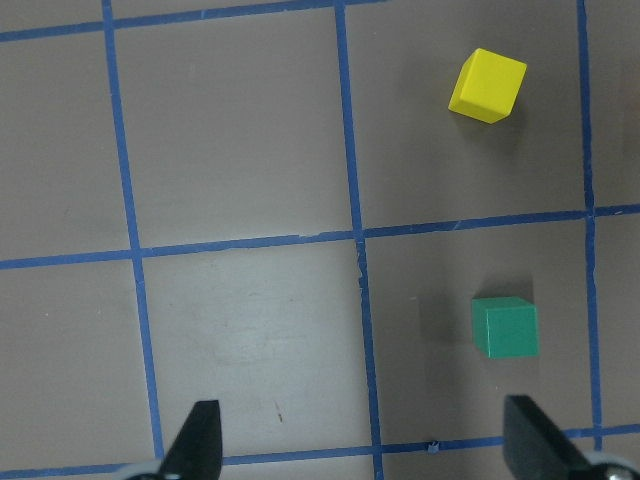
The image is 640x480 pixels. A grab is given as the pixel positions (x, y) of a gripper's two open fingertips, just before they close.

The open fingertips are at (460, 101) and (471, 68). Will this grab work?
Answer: No

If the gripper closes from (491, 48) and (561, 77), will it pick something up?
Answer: No

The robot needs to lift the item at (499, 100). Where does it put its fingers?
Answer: [[447, 78], [516, 102]]

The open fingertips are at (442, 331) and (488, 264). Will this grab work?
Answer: No

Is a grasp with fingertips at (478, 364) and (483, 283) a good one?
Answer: Yes

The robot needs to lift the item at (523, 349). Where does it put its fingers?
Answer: [[460, 326], [541, 324]]

